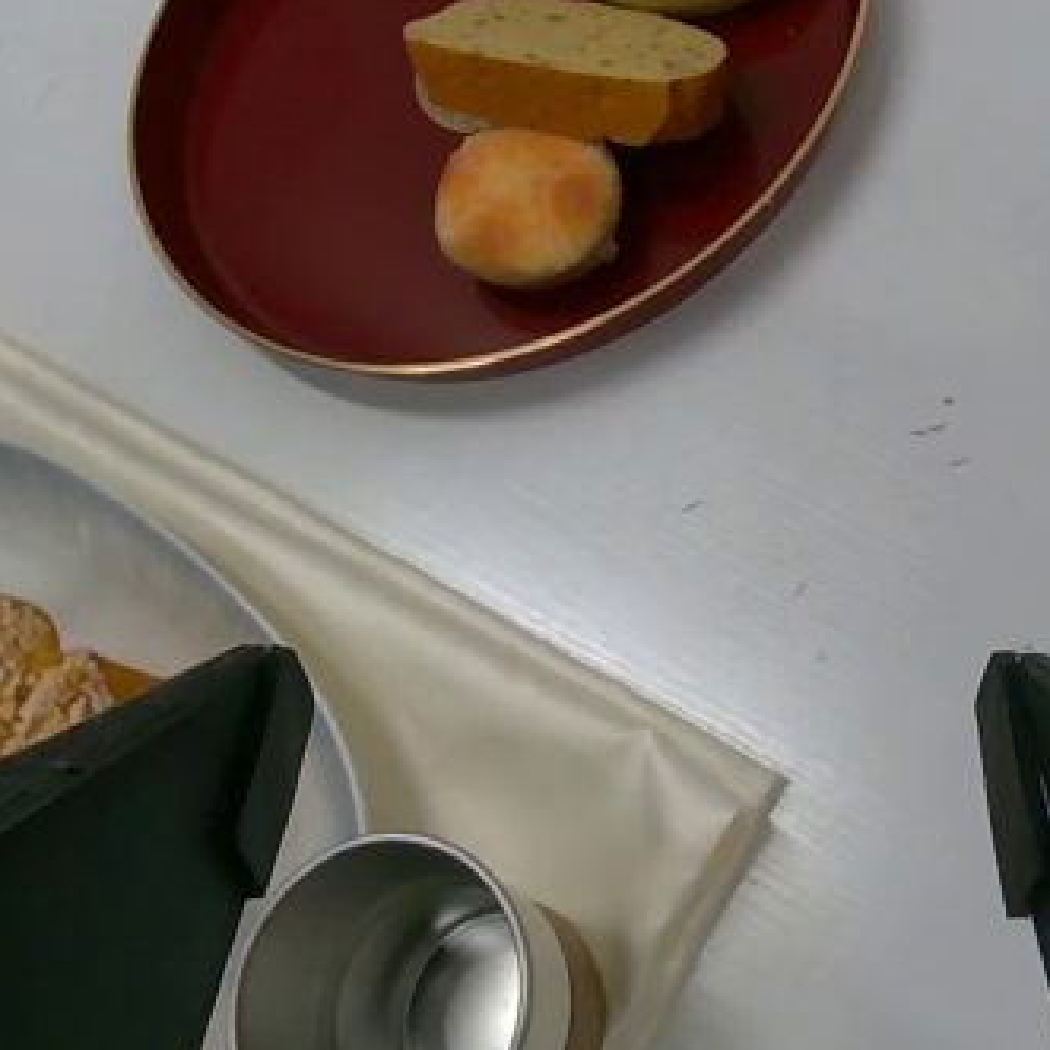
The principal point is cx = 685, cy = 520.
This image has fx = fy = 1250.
<question>Provide the 3D position vector of the bread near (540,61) in the camera's frame, axes x right, y down, z forward, in centimetres.</question>
<answer>(-4.9, -15.4, 41.8)</answer>
